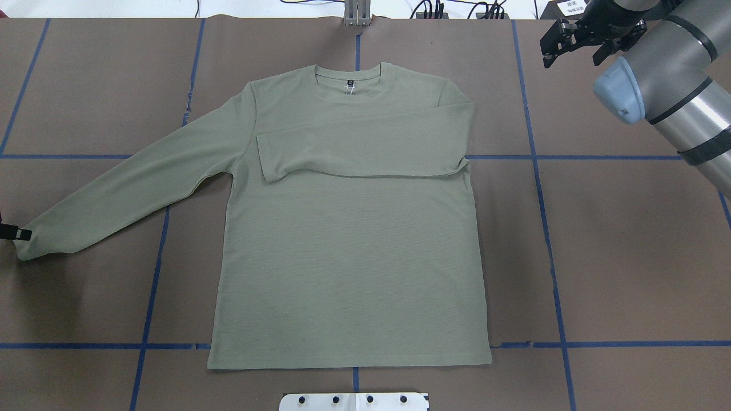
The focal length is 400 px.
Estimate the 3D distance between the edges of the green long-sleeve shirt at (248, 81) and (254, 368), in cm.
63.3
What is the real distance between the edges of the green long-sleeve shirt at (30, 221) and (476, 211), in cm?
93.0
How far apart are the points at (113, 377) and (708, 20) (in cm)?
102.9
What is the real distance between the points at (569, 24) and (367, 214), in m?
0.492
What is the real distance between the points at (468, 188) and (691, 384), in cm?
54.7
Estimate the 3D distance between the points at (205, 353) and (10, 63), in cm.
87.5
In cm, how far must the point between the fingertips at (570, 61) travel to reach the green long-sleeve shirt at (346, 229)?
52.5
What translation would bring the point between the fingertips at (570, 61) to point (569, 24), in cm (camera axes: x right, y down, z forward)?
-5.2, -2.3, -9.8
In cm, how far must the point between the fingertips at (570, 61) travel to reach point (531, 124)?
22.3
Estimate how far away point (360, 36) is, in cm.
102.0
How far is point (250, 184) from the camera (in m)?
0.864
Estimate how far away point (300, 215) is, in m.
0.847
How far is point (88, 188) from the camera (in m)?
0.856
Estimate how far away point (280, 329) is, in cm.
76.2
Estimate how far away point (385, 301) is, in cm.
78.4
